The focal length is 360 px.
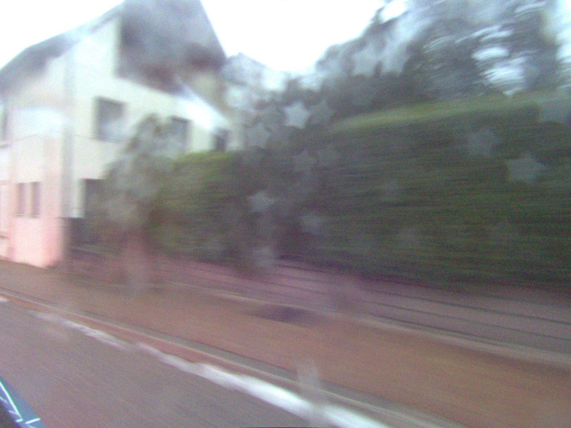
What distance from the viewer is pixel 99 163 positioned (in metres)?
10.9

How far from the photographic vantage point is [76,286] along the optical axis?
10.2 metres

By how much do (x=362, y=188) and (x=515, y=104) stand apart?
169 centimetres

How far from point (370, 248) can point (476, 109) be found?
1.75 metres

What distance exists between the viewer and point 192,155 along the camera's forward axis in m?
6.25

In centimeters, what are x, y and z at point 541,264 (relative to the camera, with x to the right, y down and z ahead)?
(227, 44, 316)

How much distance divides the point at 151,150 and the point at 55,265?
537 cm

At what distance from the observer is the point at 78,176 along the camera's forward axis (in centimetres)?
1044

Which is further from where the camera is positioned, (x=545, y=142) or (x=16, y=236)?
(x=16, y=236)

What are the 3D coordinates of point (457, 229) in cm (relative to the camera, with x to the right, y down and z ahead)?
(171, 15, 353)

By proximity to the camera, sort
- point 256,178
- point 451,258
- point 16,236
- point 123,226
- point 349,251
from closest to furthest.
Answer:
point 451,258 → point 349,251 → point 256,178 → point 123,226 → point 16,236

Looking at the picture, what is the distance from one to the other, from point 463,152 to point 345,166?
52.5 inches

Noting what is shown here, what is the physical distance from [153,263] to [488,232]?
19.4 ft

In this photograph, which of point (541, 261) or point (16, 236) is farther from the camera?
point (16, 236)

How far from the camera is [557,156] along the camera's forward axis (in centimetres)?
308

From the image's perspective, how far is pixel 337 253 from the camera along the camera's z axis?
14.6 ft

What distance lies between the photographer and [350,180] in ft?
14.2

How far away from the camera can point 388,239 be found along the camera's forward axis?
3977mm

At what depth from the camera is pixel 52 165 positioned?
32.5 feet

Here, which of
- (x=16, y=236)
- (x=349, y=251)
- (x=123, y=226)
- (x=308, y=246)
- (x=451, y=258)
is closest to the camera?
(x=451, y=258)

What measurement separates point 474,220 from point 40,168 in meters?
11.1

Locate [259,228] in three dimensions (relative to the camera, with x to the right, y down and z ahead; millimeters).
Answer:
(-377, 211, 5211)

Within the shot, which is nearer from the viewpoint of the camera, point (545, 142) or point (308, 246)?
point (545, 142)
